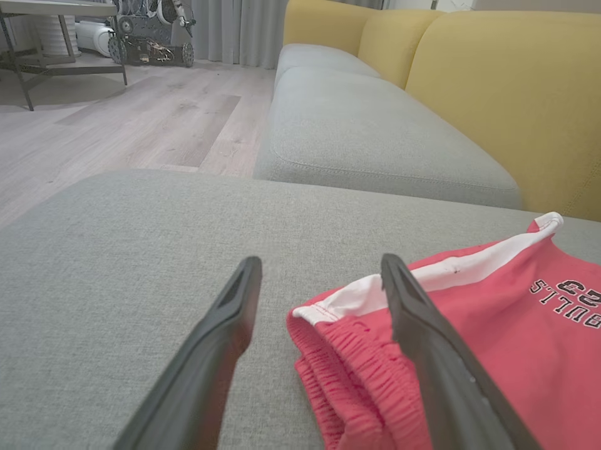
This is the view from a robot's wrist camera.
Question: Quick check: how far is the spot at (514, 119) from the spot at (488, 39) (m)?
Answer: ~0.323m.

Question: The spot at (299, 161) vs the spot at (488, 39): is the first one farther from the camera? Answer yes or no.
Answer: No.

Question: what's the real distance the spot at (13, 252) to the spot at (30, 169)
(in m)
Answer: ~1.099m.

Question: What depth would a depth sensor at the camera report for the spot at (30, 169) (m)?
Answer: ~1.088m.

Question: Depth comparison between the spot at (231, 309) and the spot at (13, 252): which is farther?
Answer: The spot at (13, 252).

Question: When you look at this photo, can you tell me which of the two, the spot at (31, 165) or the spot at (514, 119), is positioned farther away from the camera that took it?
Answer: The spot at (31, 165).

